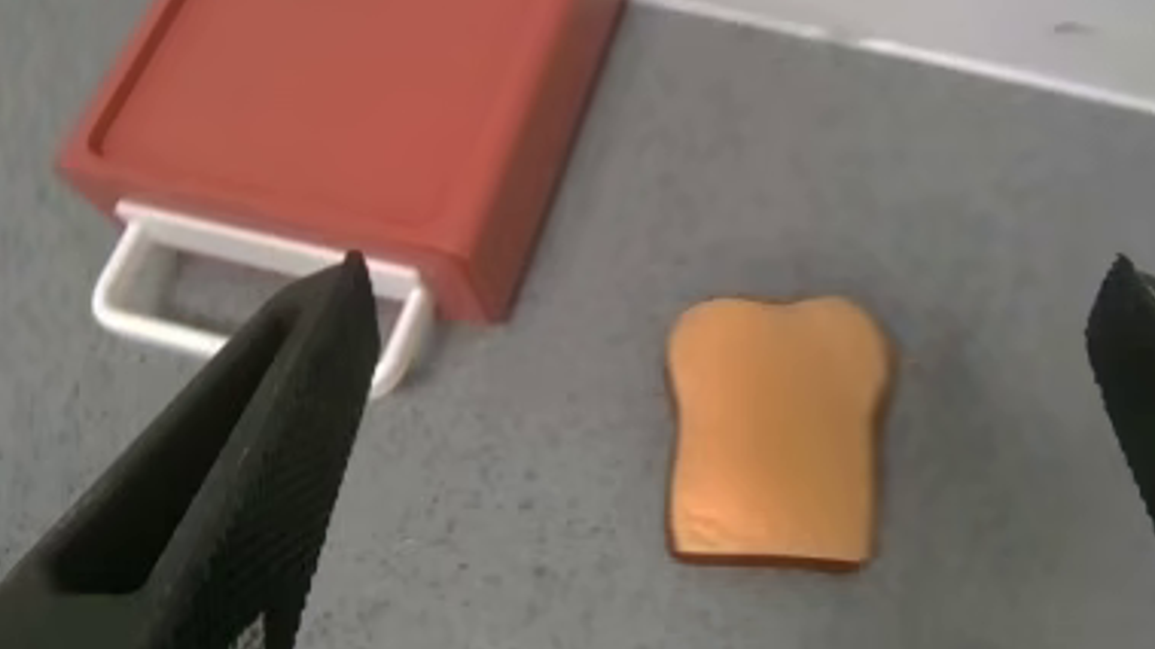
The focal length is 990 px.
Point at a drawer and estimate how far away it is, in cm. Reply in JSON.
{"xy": [361, 53], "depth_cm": 44.6}
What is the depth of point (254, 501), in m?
0.091
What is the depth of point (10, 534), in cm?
44.3
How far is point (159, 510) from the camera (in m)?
0.090
